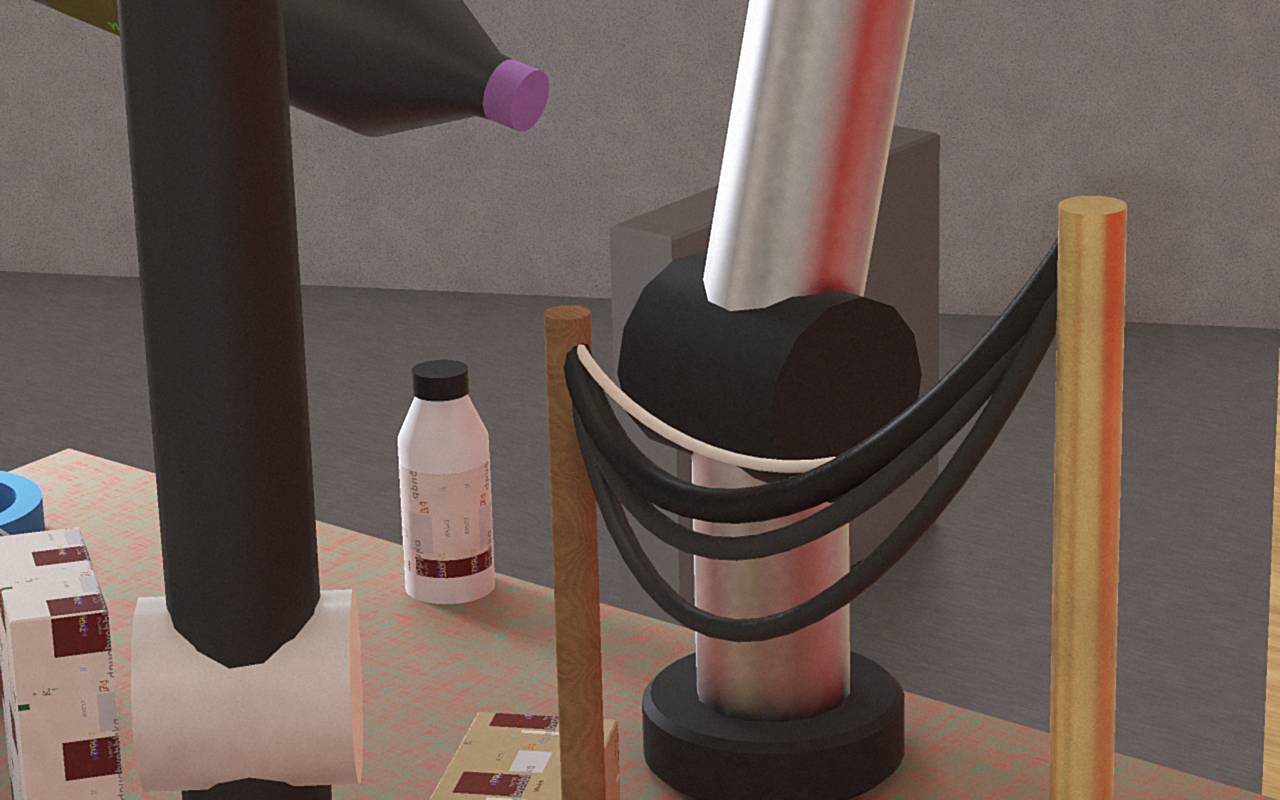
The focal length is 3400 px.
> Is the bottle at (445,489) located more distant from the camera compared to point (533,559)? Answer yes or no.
no
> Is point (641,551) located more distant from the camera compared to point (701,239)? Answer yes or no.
no
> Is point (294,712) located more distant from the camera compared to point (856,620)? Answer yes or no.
no
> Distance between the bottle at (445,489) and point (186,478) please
0.48 m
